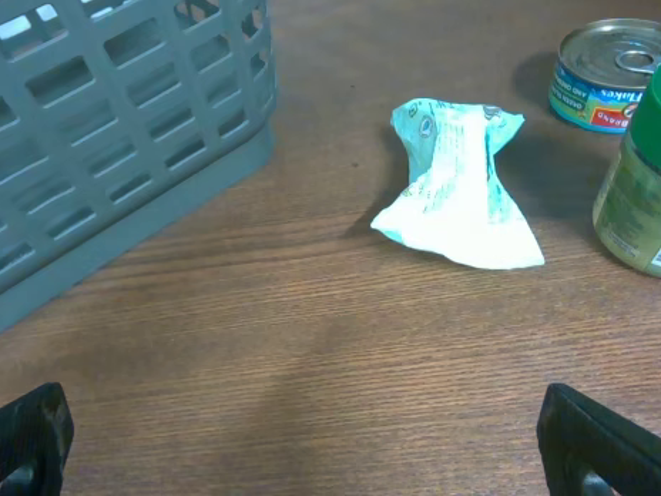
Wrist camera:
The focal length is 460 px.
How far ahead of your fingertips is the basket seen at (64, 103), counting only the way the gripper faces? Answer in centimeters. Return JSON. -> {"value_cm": 13.9}
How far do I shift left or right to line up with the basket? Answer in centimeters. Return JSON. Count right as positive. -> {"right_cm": -10.9}
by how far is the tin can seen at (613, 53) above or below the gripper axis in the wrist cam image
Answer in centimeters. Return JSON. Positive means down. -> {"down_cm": -5.8}
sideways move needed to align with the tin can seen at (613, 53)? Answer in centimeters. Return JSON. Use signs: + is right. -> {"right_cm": 18.8}
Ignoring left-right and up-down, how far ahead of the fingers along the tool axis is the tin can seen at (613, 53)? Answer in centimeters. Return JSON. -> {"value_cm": 23.5}
